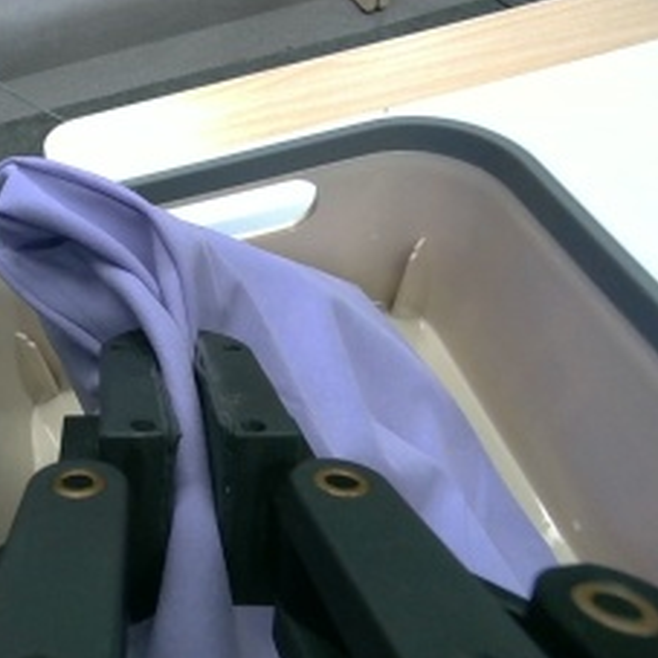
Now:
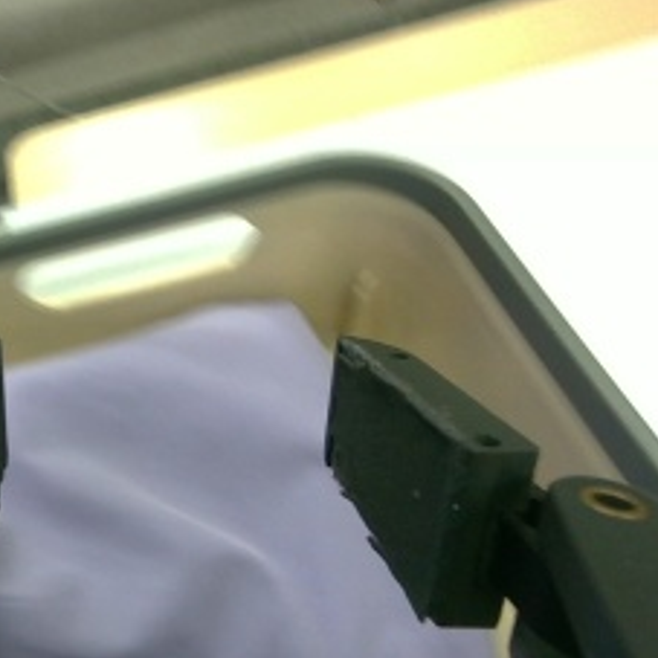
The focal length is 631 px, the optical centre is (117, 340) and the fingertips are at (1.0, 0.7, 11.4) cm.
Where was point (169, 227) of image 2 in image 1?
[242, 186]
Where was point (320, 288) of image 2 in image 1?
[371, 253]
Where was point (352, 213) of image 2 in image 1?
[406, 176]
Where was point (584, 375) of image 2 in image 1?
out of view
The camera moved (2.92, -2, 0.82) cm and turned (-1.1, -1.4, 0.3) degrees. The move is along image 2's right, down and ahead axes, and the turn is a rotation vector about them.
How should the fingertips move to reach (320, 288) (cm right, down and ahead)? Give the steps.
Same point in image 1: (371, 253)
Lens distortion: small
Corrected for the turn = (371, 253) rotated by (1.1, 1.4, -0.3) degrees = (389, 238)
Shift in x = 389 - 320 = 69 px
Pixels from centre = 389 - 117 = 272 px
Depth = (focal length * move right - pixels from centre * move ahead) / shift = (631 * 2.92 - 272 * 0.82) / 69 = (1842.52 - 223.04) / 69 = 1619.48 / 69 = 23.5 cm
Right of the camera = (x - centre x) * depth / focal length = (320 - 117) * 23.5 / 631 = 7.6 cm
Down from the camera = (y - centre y) * depth / focal length = (288 - 340) * 23.5 / 631 = -1.9 cm
Offset = (right, down, depth) - fingertips = (7.6, -1.9, 23.5) - (1.0, 0.7, 11.4) = (6.6, -2.6, 12.1) cm
If I closed now, would that point be between the fingertips? no
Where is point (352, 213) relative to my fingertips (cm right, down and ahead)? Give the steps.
Same point in image 1: (406, 176)
Lens distortion: small
Corrected for the turn = (406, 176) rotated by (1.1, 1.4, -0.3) degrees = (426, 159)
Shift in x = 426 - 352 = 74 px
Pixels from centre = 426 - 117 = 309 px
Depth = (focal length * move right - pixels from centre * move ahead) / shift = (631 * 2.92 - 309 * 0.82) / 74 = (1842.52 - 253.38) / 74 = 1589.14 / 74 = 21.5 cm
Right of the camera = (x - centre x) * depth / focal length = (352 - 117) * 21.5 / 631 = 8.0 cm
Down from the camera = (y - centre y) * depth / focal length = (213 - 340) * 21.5 / 631 = -4.3 cm
Offset = (right, down, depth) - fingertips = (8.0, -4.3, 21.5) - (1.0, 0.7, 11.4) = (7.0, -5.0, 10.1) cm
If I closed now, would that point be between the fingertips? no
